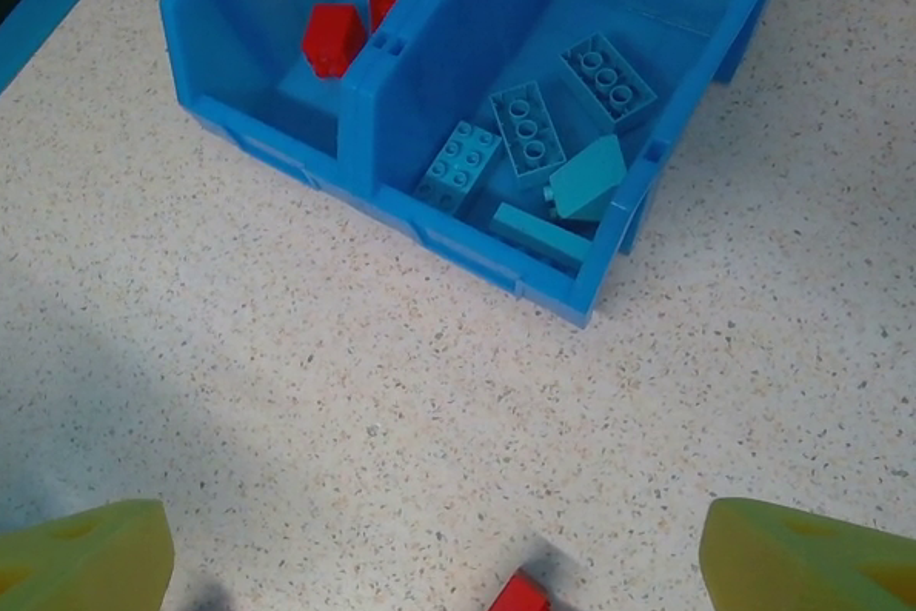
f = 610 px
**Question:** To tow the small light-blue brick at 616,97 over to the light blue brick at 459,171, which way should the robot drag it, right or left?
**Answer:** left

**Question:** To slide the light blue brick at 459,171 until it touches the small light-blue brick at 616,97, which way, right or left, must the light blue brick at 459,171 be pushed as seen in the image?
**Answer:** right

